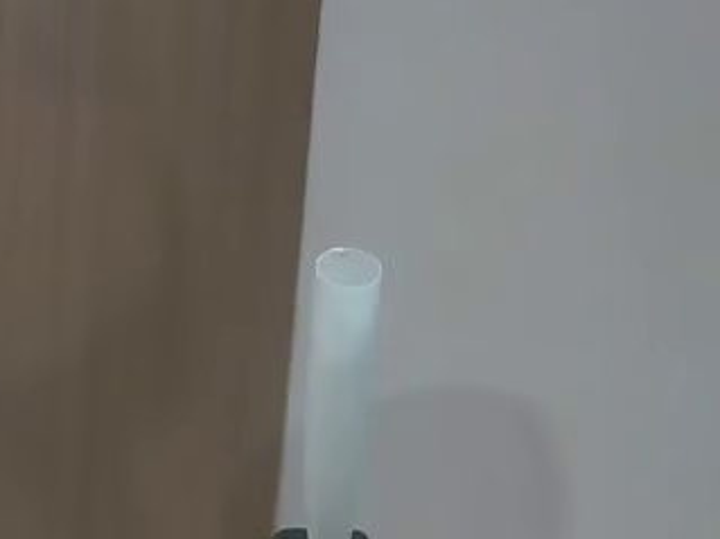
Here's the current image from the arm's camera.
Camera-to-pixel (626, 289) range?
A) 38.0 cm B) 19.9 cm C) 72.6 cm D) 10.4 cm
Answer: C
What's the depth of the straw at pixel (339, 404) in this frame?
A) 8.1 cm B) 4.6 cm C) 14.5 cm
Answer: C
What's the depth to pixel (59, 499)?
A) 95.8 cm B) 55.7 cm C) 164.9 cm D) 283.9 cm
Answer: B
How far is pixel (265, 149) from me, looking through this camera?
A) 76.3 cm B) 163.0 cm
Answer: A
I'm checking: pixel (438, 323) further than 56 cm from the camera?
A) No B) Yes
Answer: B
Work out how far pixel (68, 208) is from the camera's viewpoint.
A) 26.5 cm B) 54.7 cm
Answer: B
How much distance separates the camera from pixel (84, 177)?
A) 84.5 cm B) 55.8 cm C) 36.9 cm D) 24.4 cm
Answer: B
